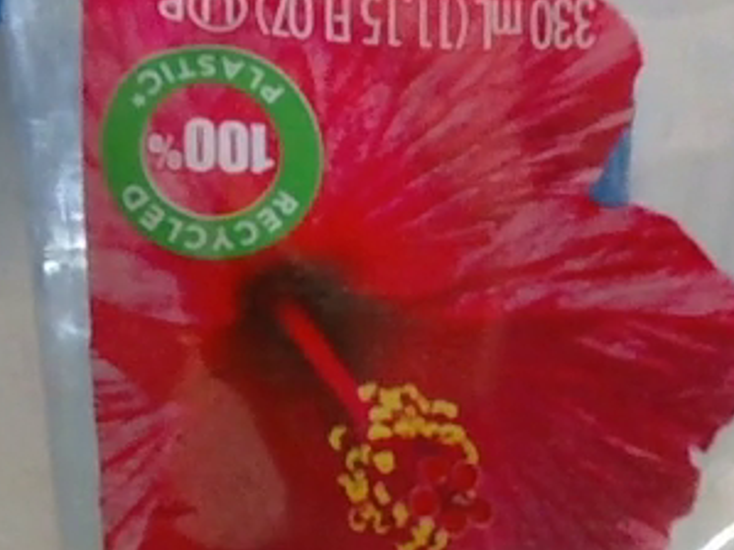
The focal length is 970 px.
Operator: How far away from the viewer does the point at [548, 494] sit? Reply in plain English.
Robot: 2.4 in from the camera.
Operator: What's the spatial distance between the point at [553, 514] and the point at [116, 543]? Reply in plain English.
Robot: approx 1.1 in
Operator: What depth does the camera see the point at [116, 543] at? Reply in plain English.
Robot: Somewhere near 2.4 in.
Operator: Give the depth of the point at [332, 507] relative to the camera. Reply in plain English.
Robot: That's 2.4 in.
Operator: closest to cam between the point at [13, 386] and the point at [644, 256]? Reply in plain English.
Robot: Pretty sure it's the point at [644, 256].
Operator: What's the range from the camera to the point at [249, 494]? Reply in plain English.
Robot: Depth: 2.4 in.
